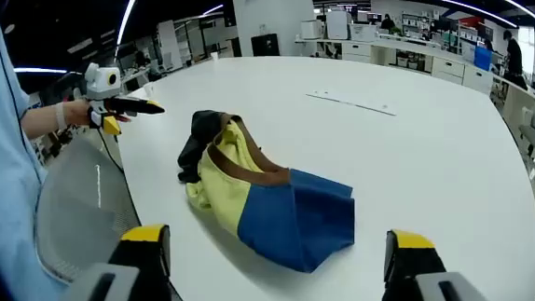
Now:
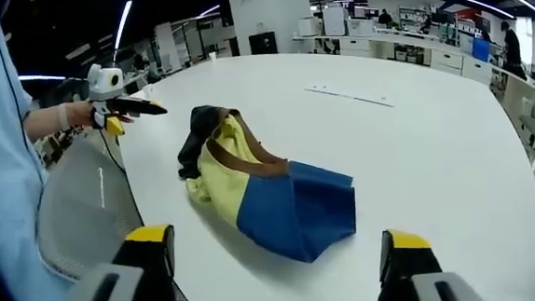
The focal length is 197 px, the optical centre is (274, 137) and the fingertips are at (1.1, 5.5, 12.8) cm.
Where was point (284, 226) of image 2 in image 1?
[284, 236]
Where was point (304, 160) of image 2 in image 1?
[305, 169]
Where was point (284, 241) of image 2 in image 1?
[285, 251]
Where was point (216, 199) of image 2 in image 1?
[216, 207]
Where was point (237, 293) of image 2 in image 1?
[237, 300]
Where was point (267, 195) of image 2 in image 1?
[269, 204]
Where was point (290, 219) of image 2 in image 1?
[291, 229]
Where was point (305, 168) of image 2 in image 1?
[306, 177]
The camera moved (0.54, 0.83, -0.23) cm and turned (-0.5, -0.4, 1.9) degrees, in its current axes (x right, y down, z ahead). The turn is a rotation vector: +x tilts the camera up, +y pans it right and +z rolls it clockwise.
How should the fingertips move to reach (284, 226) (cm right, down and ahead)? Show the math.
Same point in image 1: (284, 236)
Lens distortion: small
Corrected for the turn = (284, 236) rotated by (0.5, 0.4, -1.9) degrees = (289, 233)
Disparity in y = 233 − 226 = 7 px, too small to triangulate
Estimated depth ≈ 16.9 cm
Right of the camera ≈ 0.9 cm
Down from the camera ≈ 8.2 cm
From the fingertips = (right, down, depth) − fingertips = (0.9, 8.2, 16.9) − (1.1, 5.5, 12.8) = (-0.2, 2.7, 4.1) cm
Between the fingers? no
